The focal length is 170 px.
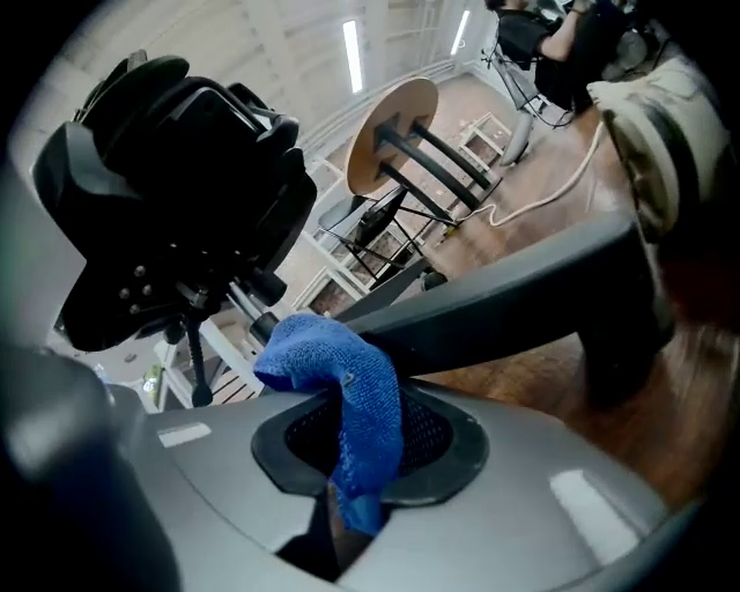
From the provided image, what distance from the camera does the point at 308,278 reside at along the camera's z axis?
112.33 inches

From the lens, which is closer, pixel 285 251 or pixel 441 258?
pixel 285 251

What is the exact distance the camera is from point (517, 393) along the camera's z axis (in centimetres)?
10.3

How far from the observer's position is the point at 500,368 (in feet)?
0.447

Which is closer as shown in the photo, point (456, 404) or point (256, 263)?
point (456, 404)

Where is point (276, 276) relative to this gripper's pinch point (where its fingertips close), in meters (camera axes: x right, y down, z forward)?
(-0.202, -0.084, 0.246)

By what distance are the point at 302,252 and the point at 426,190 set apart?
240.4cm

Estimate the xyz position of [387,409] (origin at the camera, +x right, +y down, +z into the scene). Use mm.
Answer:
(8, 60, 78)

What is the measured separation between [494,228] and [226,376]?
3514 mm

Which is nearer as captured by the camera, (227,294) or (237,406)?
(237,406)

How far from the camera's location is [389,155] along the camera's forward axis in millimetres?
1132

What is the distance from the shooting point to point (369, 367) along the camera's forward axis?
3.25 inches

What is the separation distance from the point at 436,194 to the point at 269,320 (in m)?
3.248

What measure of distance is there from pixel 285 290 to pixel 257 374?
301 millimetres

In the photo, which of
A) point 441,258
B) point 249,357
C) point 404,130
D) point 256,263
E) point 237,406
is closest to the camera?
point 237,406

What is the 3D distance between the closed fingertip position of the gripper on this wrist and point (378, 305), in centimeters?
21.4

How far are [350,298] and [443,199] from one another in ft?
7.641

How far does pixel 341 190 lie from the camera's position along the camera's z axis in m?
2.343

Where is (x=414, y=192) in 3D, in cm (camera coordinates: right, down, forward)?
(33.5, -78.6, 125.8)

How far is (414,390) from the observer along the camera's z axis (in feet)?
0.275

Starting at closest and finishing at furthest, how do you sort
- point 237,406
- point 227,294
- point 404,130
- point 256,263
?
point 237,406, point 227,294, point 256,263, point 404,130

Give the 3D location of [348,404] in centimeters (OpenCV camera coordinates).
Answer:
(-1.2, 5.6, 7.7)

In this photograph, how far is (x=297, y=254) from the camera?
285.9 cm

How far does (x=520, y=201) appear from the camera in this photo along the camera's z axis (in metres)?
0.360

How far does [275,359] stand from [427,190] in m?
3.323

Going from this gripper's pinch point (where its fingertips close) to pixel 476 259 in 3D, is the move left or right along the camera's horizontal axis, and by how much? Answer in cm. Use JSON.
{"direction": "right", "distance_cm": 25.6}

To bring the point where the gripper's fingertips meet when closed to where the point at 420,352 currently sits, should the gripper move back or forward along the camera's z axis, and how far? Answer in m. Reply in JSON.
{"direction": "back", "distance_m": 0.034}
